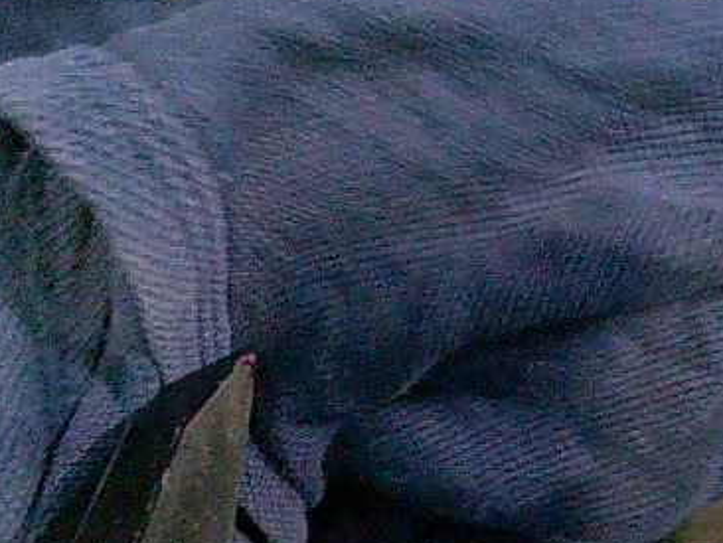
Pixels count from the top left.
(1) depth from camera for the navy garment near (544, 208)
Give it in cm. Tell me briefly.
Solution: The z-distance from the camera to the navy garment near (544, 208) is 10.5 centimetres.
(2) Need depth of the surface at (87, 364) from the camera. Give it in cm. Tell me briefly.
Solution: The camera is separated from the surface at (87, 364) by 10.7 centimetres.
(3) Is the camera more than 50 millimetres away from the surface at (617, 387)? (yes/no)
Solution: yes
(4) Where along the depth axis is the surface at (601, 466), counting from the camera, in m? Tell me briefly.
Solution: In this image, the depth of the surface at (601, 466) is roughly 0.110 metres.
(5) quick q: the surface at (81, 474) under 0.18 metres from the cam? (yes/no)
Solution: yes
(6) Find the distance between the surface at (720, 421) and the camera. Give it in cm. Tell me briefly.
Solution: The distance between the lens and the surface at (720, 421) is 10.5 centimetres.
